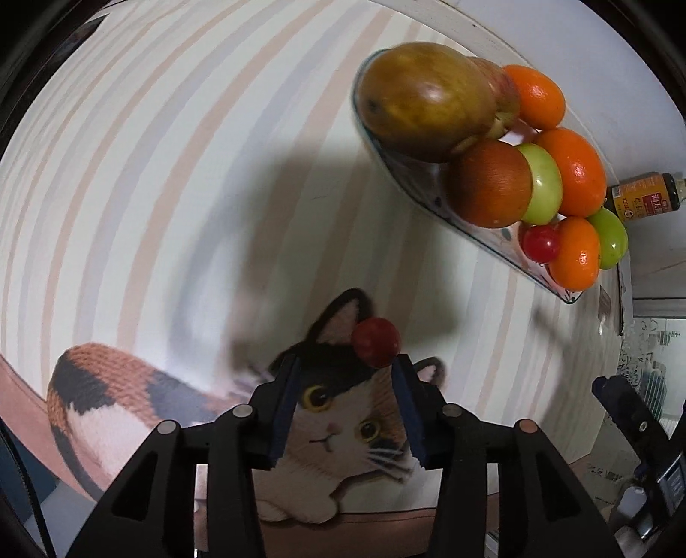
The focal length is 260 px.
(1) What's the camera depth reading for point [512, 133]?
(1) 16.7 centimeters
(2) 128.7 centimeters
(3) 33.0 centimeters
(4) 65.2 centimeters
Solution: 1
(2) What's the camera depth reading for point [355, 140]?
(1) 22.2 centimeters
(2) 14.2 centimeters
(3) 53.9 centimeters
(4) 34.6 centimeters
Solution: 2
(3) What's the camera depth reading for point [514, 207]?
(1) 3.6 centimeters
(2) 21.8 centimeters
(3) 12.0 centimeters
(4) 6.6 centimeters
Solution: 3
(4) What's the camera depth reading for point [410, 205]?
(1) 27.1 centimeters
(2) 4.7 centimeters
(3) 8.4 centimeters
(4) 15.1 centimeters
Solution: 4
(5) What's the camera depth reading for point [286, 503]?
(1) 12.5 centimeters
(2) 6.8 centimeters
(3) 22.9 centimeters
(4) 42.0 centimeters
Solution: 1
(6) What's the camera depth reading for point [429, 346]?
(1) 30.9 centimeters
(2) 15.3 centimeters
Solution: 2
